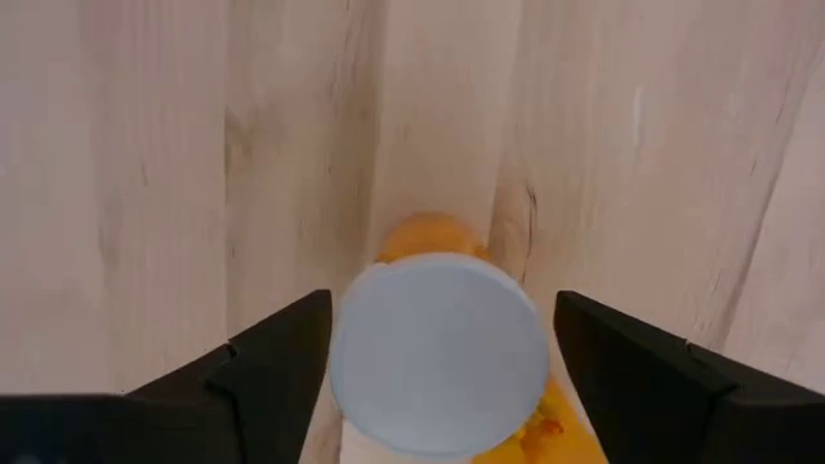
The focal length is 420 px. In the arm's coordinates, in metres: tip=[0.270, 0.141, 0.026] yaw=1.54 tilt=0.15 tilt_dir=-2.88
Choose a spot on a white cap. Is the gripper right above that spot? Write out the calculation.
White cap: at (440, 360)
Where the gripper would land: (450, 305)
Offset right in the image ≈ -0.003 m
Offset up in the image ≈ 0.000 m
Image right, in the arm's axes = (cos(yaw), sin(yaw)) = (cos(1.54), sin(1.54)) = (0.031, 1.000)
Image up, in the arm's axes = (-sin(yaw), cos(yaw)) = (-1.000, 0.031)
Move = offset right × image right + offset up × image up = -0.003 × (0.031, 1.000) + 0.000 × (-1.000, 0.031) = (0.000, -0.003) m
Goal = tip + move = (0.270, 0.141) + (0.000, -0.003) = (0.270, 0.138) m
Distance to move = √(0.000² + (-0.003)²) = 0.003 m
Lined up (within 0.02 m)? 0.003 < 0.02, so yes
